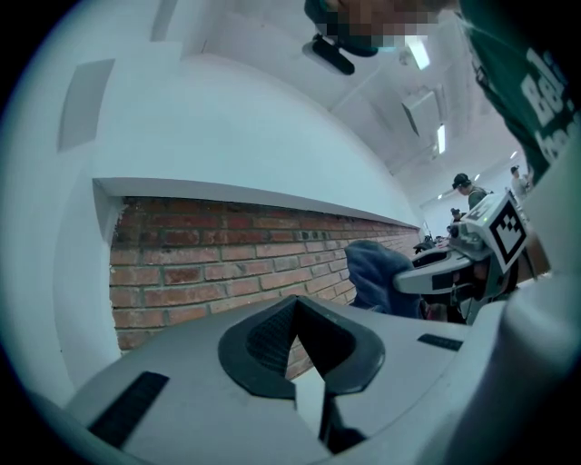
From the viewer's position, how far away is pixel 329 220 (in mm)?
815

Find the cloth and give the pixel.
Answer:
(376, 278)

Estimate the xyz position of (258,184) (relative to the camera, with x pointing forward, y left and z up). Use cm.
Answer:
(41.0, 10.8, 14.6)

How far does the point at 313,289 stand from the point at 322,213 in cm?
43.0

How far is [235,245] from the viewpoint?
0.455 m

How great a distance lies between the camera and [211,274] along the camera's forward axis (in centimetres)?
37.7

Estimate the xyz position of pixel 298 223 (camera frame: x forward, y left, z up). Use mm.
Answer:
(655, -26, 36)

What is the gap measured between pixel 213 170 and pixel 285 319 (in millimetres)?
404

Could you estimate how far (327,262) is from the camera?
0.674 m

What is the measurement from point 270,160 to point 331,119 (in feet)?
5.080

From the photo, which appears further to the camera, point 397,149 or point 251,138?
point 397,149

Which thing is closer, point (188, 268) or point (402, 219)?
point (188, 268)

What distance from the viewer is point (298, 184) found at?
0.520 meters

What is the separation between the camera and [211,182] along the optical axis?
325 millimetres

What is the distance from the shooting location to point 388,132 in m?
1.981

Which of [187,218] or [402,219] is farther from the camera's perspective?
[402,219]

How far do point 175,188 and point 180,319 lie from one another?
1.192 ft

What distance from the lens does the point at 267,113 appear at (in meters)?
0.601
